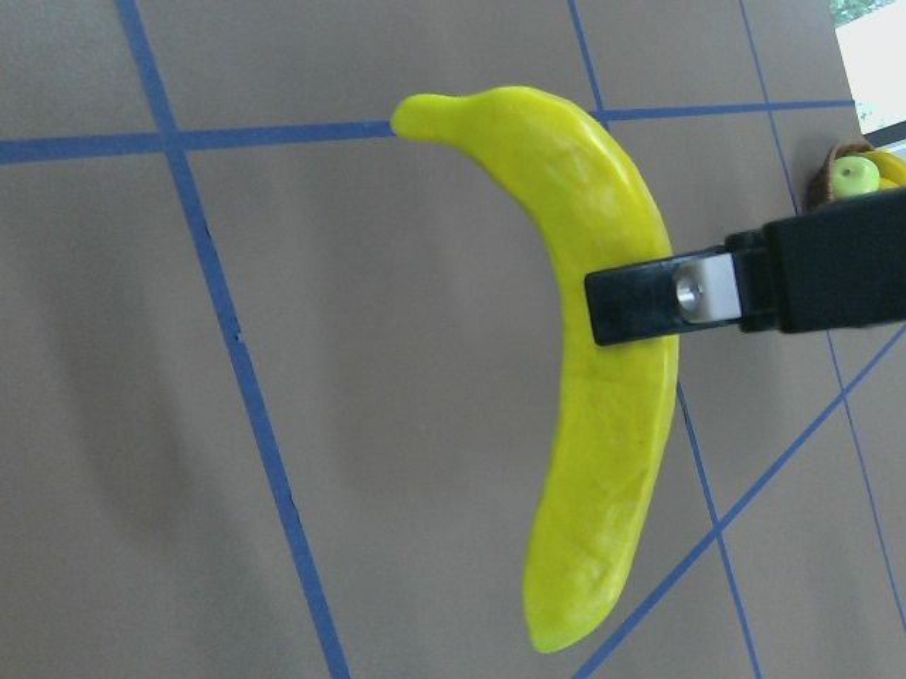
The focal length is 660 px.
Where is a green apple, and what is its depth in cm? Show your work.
Position in the image: (857, 176)
Endpoints: (833, 176), (879, 176)
Size in pixels = 879 - 833 = 46 px
Actual size ≈ 6.1 cm
Depth = focal length × actual size / size in pixels = 660 × 6.1 / 46 = 87.5 cm
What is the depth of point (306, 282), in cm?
36.1
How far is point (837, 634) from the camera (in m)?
0.759
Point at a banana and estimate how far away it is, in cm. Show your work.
Position in the image: (535, 142)
Endpoints: (504, 87), (631, 560)
Size in pixels = √((631 - 504)² + (560 - 87)²) = 490 px
Actual size ≈ 15.8 cm
Depth = focal length × actual size / size in pixels = 660 × 15.8 / 490 = 21.3 cm
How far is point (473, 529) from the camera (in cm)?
41.4
